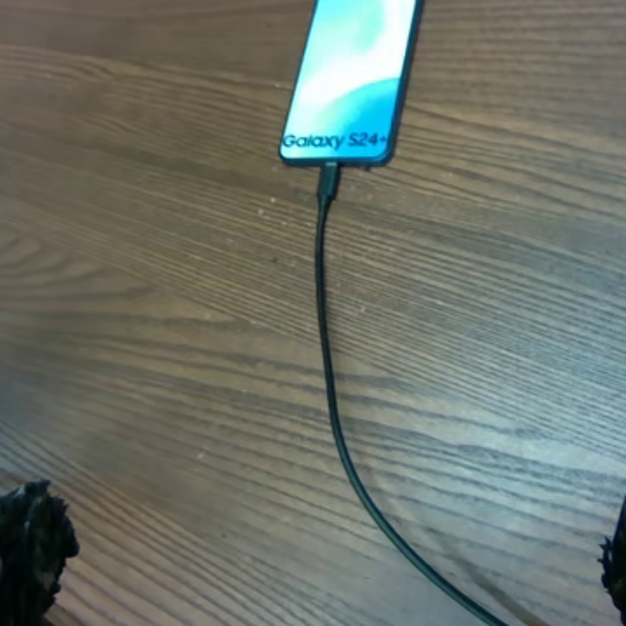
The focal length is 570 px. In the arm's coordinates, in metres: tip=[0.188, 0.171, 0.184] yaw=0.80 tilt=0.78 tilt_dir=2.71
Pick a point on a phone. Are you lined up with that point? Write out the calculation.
Phone: at (352, 80)
Spot straight below the gripper: (471, 497)
Error right in the picture ≈ -0.060 m
Error up in the picture ≈ 0.251 m
Picture right, in the arm's axes = (cos(yaw), sin(yaw)) = (cos(0.80), sin(0.80)) = (0.697, 0.717)
Picture up, in the arm's axes = (-sin(yaw), cos(yaw)) = (-0.717, 0.697)
Move = error right * picture right + error up * picture up = -0.060 * (0.697, 0.717) + 0.251 * (-0.717, 0.697) = (-0.222, 0.132) m
New position = tip + move = (0.188, 0.171) + (-0.222, 0.132) = (-0.034, 0.303) m
Length of the move = sqrt((-0.222)^2 + 0.132^2) = 0.258 m
Lined up (within 0.02 m)? 0.258 >= 0.02, so no
